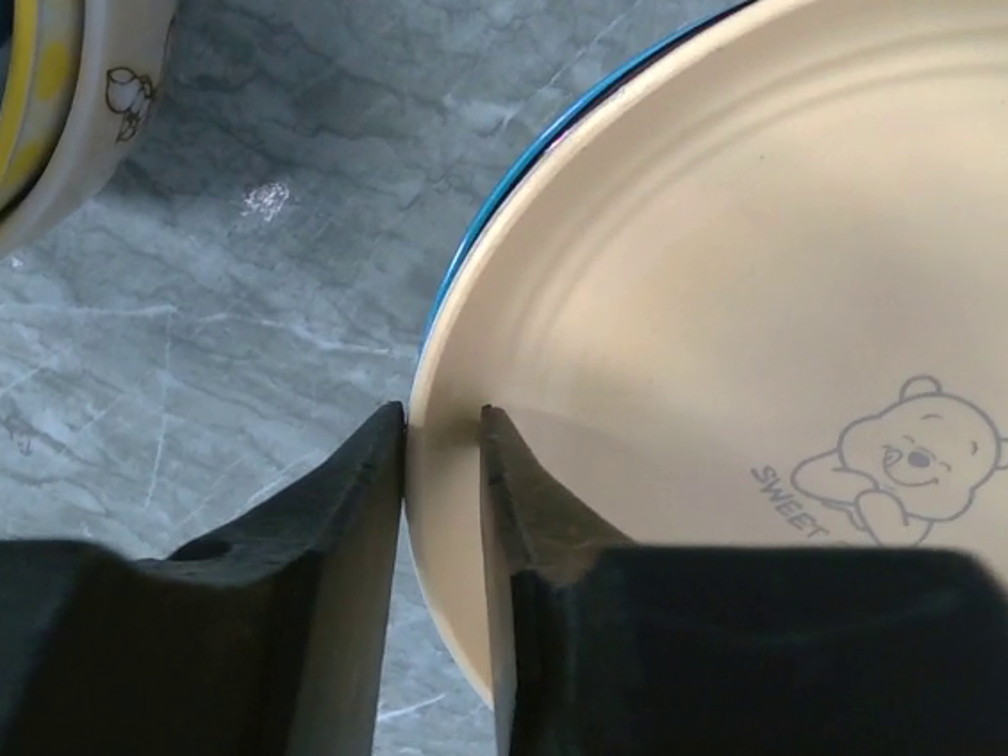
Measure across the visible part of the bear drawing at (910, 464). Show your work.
Real size ≈ 3.6 cm
Endpoints: (848, 515), (980, 409)
Size in the image = √((980 - 848)² + (515 - 409)²) = 169 px
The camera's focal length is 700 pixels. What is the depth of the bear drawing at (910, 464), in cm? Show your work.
Distance = focal length × real size / size in the image = 700 × 3.6 / 169 = 14.9 cm
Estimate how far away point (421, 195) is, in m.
0.174
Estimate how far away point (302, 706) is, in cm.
6.6
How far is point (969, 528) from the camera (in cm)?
15.7
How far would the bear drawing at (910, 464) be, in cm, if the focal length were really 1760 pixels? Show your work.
Distance = focal length × real size / size in the image = 1760 × 3.6 / 169 = 37.5 cm
